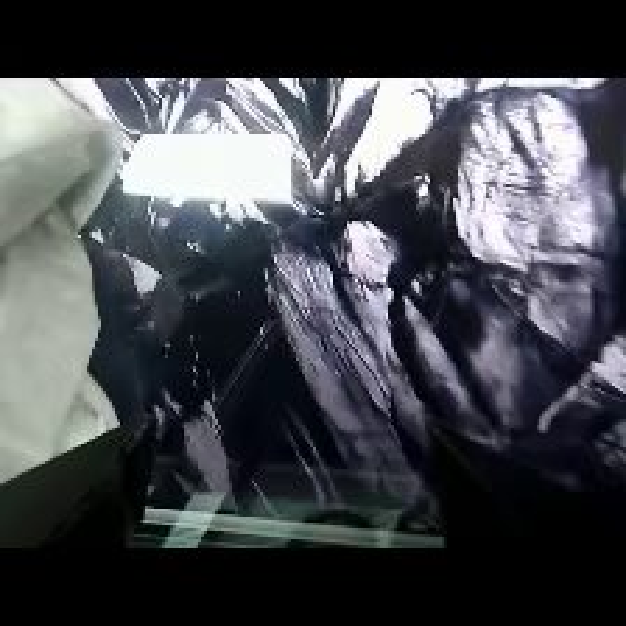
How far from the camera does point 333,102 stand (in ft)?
1.004

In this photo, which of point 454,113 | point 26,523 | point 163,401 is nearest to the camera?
point 26,523

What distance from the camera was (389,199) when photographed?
0.316 metres

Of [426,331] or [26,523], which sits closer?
[26,523]

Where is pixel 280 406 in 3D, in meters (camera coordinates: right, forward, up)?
(0.005, 0.376, -0.035)

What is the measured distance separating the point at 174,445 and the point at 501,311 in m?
0.213

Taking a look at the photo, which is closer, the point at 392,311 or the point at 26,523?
the point at 26,523

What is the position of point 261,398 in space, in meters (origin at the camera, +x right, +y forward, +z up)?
(-0.007, 0.377, -0.030)

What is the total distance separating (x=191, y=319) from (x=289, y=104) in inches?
5.07

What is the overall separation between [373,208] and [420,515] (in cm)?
18.4

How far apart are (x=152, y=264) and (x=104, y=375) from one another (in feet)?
0.274

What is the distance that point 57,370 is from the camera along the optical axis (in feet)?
1.260

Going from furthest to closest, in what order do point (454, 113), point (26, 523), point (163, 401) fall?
1. point (163, 401)
2. point (454, 113)
3. point (26, 523)

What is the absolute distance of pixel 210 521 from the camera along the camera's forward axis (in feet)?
1.395

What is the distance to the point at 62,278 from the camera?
37.2 centimetres

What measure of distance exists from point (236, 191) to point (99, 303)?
0.360 feet

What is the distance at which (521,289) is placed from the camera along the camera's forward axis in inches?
12.43

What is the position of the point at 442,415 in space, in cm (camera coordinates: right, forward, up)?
(9.3, 35.2, -3.7)

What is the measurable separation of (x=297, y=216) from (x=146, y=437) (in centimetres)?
19.9

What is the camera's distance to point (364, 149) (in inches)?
12.22

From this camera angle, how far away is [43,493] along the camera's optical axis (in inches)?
4.55

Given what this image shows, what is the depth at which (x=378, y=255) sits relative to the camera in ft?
1.073
